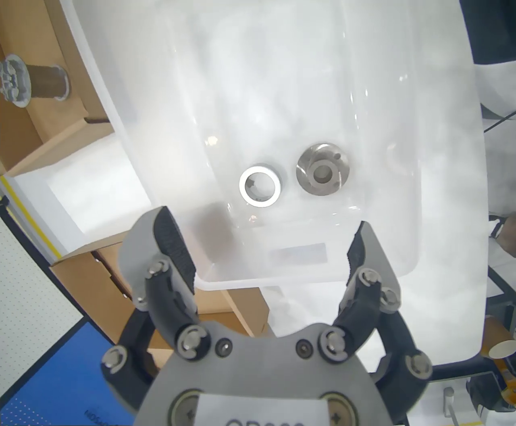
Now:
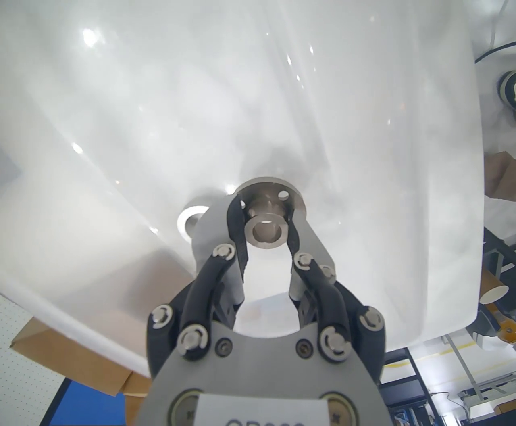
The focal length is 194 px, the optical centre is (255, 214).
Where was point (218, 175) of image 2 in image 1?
[279, 149]
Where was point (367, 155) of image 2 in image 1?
[393, 153]
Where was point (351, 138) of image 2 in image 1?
[382, 137]
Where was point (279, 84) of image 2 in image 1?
[338, 92]
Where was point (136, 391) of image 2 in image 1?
hidden
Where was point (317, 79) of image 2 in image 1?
[364, 92]
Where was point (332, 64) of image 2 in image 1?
[375, 84]
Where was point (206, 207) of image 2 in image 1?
[265, 168]
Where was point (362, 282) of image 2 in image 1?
hidden
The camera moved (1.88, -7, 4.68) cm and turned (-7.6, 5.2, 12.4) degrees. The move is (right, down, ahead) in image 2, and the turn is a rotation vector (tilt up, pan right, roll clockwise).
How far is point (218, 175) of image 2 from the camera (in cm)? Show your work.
In image 1: (279, 149)
Lens distortion: small
With the camera's turn undone = (279, 149) rotated by (7.6, -5.2, -12.4) degrees = (244, 117)
Shift in y = 117 - 175 = -58 px
Pixels from centre = 117 - 214 = -97 px
Depth = (focal length * move down - pixels from centre * move ahead) / shift = (194 * (-7) - (-97) * 4.68) / (-58) = (-1358 - (-453.96)) / (-58) = -904.04 / (-58) = 15.6 cm
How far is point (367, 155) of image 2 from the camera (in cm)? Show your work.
In image 1: (393, 153)
Lens distortion: small
With the camera's turn undone = (393, 153) rotated by (7.6, -5.2, -12.4) degrees = (357, 101)
Shift in y = 101 - 155 = -54 px
Pixels from centre = 101 - 214 = -113 px
Depth = (focal length * move down - pixels from centre * move ahead) / shift = (194 * (-7) - (-113) * 4.68) / (-54) = (-1358 - (-528.84)) / (-54) = -829.16 / (-54) = 15.4 cm
